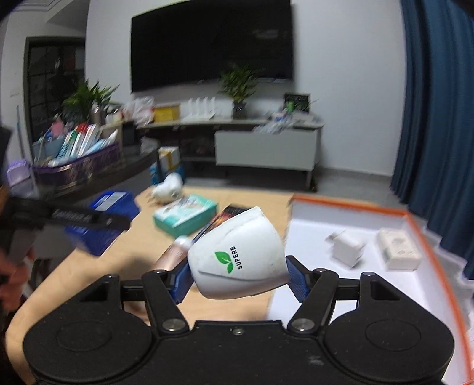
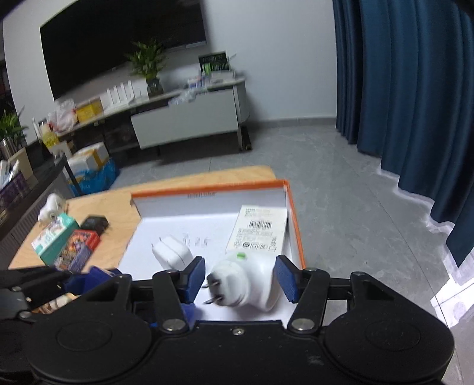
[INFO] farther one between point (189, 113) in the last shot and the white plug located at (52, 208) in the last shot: Point (189, 113) in the last shot
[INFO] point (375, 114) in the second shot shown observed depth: 39.4 inches
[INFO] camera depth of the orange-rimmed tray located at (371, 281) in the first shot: 3.1 inches
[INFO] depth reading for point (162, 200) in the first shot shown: 17.8 inches
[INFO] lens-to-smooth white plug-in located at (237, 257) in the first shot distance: 4.5 inches
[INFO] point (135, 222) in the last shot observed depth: 13.2 inches
